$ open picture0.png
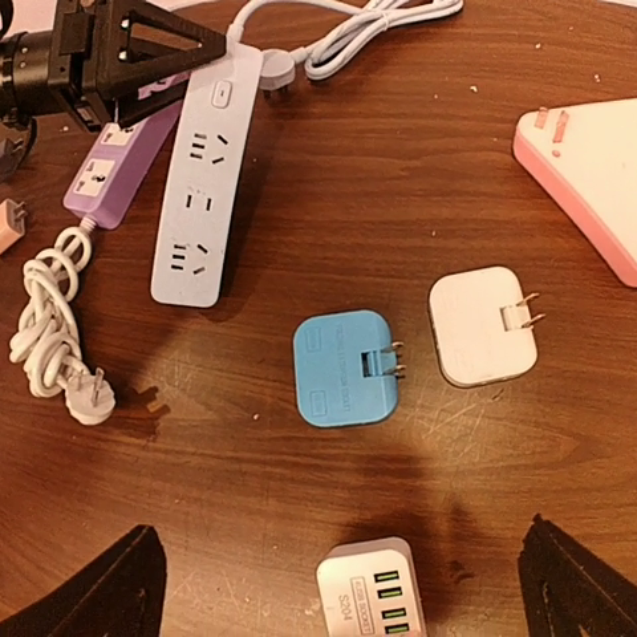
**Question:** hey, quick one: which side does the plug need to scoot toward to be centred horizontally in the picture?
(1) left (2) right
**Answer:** (2) right

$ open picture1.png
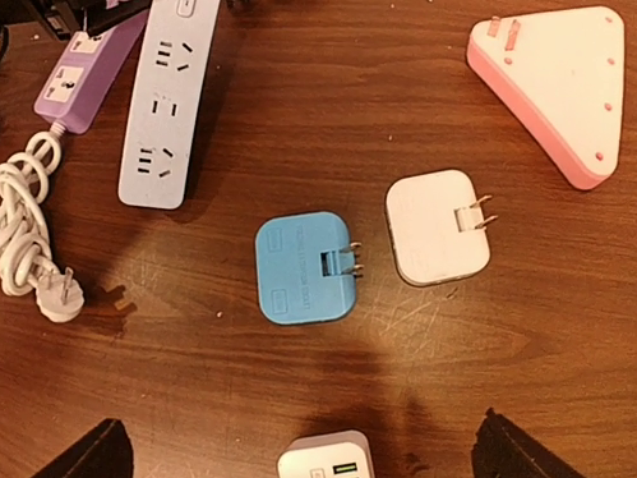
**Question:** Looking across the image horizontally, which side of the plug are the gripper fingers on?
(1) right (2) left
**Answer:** (1) right

